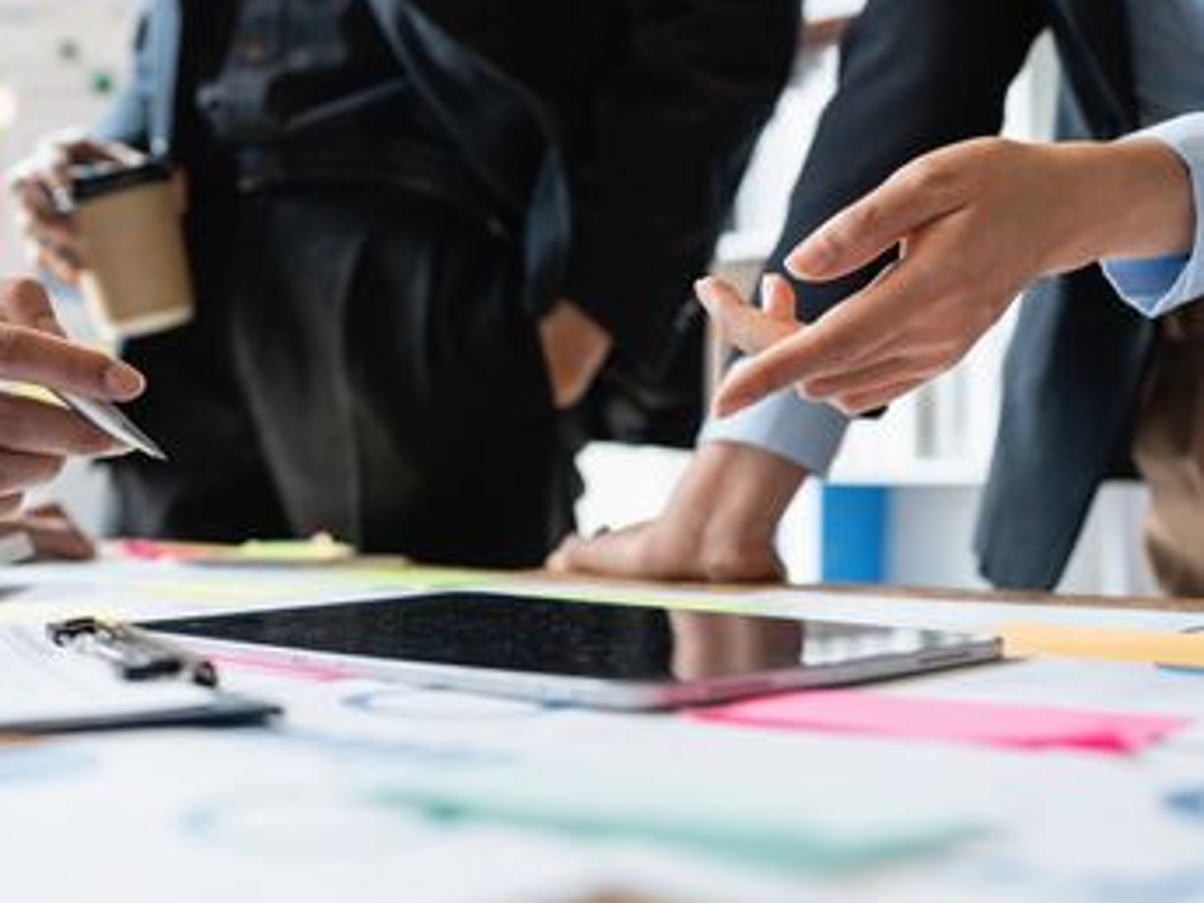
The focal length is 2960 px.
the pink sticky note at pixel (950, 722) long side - 5.4 inches
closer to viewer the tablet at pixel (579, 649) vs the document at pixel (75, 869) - The document
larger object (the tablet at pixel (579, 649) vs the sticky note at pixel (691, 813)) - The tablet
